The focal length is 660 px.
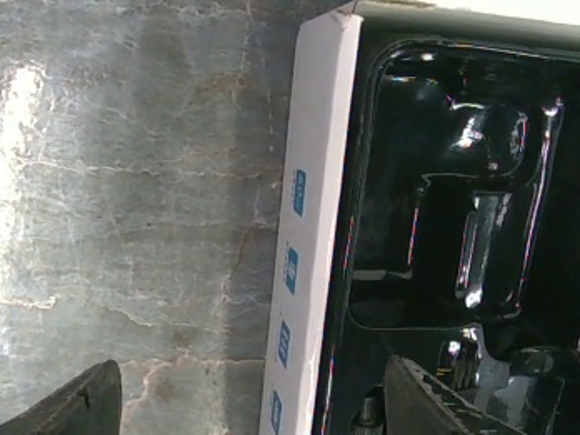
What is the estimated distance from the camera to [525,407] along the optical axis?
261mm

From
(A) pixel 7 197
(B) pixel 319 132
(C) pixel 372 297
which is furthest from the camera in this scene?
(C) pixel 372 297

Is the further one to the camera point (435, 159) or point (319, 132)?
point (435, 159)

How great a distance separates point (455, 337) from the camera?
9.54 inches

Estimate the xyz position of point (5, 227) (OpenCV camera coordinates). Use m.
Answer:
(-0.108, 0.004, 0.244)

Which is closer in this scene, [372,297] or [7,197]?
[7,197]

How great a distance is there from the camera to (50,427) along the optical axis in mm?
96

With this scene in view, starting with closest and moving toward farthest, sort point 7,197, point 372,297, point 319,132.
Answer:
point 319,132 < point 7,197 < point 372,297

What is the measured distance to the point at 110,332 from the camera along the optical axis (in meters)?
0.262

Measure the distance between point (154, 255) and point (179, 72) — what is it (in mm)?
71

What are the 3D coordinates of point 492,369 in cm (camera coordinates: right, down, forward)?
(7.8, 5.9, 25.0)

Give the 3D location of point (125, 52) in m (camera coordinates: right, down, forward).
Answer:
(-0.060, -0.060, 0.244)

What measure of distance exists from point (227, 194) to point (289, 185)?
28mm

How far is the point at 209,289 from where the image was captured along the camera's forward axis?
26.9 cm

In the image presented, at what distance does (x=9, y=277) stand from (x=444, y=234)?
17.5 centimetres

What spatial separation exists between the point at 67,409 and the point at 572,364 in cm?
21.8

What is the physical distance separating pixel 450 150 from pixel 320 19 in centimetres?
8.6

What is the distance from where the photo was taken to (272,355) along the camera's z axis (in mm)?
267

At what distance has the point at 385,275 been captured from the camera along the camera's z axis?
27.5 cm

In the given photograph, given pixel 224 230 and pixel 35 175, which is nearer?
pixel 35 175

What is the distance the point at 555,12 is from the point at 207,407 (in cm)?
20.0

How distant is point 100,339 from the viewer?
0.262 metres

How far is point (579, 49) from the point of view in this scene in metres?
0.235
